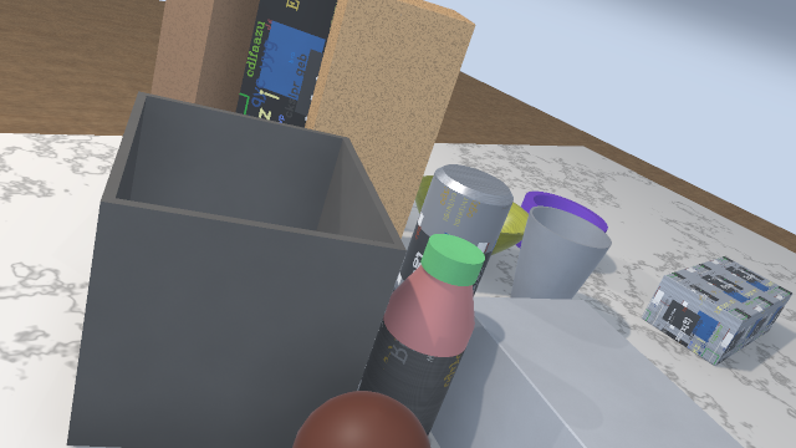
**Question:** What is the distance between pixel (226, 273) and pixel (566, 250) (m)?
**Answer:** 0.318

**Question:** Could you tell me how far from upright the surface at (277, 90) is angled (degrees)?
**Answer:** 0

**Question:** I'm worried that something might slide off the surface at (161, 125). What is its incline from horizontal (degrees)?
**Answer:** 90

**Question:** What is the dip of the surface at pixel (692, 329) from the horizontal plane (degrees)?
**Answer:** 90

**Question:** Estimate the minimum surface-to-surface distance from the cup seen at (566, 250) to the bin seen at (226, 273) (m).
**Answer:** 0.184

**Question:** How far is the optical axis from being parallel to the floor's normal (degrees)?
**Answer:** 67

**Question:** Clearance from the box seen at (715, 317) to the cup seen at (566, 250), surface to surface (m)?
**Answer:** 0.094

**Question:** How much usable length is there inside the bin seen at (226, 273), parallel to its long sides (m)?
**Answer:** 0.140

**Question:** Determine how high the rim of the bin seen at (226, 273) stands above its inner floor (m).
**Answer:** 0.123

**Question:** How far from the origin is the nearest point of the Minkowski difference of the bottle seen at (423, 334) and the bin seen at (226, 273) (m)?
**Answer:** 0.011

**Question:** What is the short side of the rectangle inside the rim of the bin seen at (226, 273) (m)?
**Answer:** 0.120

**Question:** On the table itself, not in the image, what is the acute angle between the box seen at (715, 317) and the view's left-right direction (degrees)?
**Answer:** 43

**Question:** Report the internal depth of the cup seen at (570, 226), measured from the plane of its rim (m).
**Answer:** 0.079

